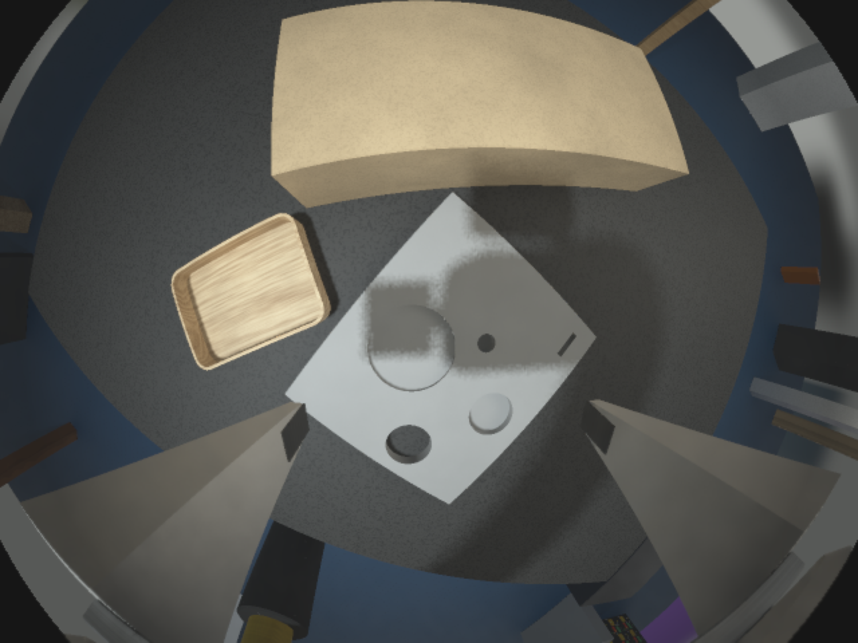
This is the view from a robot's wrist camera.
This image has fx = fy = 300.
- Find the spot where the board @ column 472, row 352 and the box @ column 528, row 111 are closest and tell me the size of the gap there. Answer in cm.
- Approx. 0.5 cm
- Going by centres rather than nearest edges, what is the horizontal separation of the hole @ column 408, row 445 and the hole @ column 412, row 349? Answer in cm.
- Approx. 6.4 cm
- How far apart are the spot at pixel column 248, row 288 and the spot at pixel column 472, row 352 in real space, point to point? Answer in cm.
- Approx. 14.8 cm
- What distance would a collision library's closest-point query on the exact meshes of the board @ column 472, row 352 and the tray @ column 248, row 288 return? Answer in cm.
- Approx. 0.8 cm
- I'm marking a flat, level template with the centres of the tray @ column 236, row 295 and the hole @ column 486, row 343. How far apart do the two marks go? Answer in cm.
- Approx. 15.4 cm
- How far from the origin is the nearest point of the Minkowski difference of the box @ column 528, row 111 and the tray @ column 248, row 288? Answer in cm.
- Approx. 1.0 cm
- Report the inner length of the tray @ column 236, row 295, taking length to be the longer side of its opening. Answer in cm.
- Approx. 9.5 cm
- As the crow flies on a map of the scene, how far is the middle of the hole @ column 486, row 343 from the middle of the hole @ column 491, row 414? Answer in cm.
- Approx. 4.8 cm
